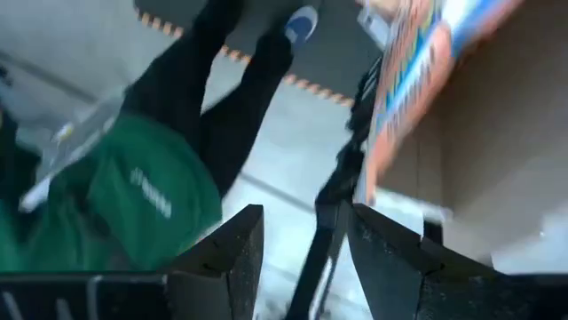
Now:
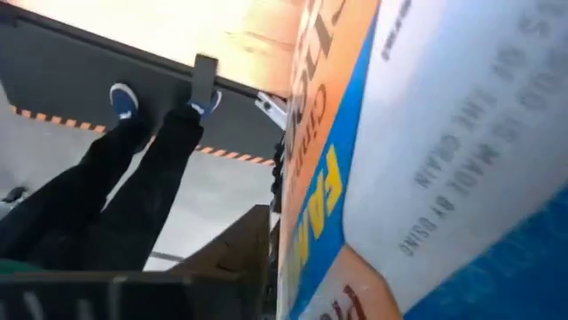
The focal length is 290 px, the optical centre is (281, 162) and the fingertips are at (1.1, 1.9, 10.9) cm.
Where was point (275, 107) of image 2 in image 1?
[379, 19]
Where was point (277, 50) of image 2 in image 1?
out of view
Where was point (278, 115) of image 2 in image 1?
[380, 27]
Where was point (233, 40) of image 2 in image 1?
out of view
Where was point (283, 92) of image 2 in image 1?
[388, 6]
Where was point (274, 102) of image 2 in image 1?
[379, 14]
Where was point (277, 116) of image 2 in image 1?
[379, 30]
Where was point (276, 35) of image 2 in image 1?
out of view
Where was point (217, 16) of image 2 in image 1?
out of view
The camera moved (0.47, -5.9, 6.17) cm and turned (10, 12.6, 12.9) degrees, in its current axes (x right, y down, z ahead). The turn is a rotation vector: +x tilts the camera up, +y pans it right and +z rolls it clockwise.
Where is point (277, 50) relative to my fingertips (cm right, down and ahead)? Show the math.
In image 1: out of view, so can't triangulate
Depth ≈ 32.5 cm
Right of the camera = (x − centre x) × depth ÷ focal length = (277 − 281) × 32.5 ÷ 290 = -0.4 cm
Down from the camera = (y − centre y) × depth ÷ focal length = (50 − 162) × 32.5 ÷ 290 = -12.6 cm
From the fingertips = (right, down, depth) − fingertips = (-0.4, -12.6, 32.5) − (1.1, 1.9, 10.9) = (-1.5, -14.5, 21.6) cm
Between the fingers? no
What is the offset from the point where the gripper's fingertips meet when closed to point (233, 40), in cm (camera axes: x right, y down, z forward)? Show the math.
In image 1: out of view, so can't triangulate
Depth ≈ 31.8 cm
Right of the camera = (x − centre x) × depth ÷ focal length = (233 − 281) × 31.8 ÷ 290 = -5.3 cm
Down from the camera = (y − centre y) × depth ÷ focal length = (40 − 162) × 31.8 ÷ 290 = -13.4 cm
From the fingertips = (right, down, depth) − fingertips = (-5.3, -13.4, 31.8) − (1.1, 1.9, 10.9) = (-6.4, -15.3, 20.9) cm
Between the fingers? no
